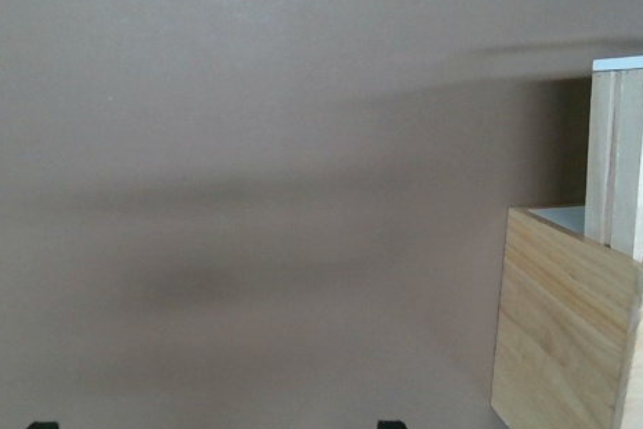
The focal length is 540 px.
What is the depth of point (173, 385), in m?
0.632
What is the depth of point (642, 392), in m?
0.426
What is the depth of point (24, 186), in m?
0.553
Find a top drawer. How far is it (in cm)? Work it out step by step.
Pixel: (639, 190)
Endpoints: (638, 57), (638, 259)
Span in pixels = 259 - 57 = 202 px
True span: about 15.8 cm
Depth = focal length * true span / span in pixels = 540 * 15.8 / 202 = 42.2 cm
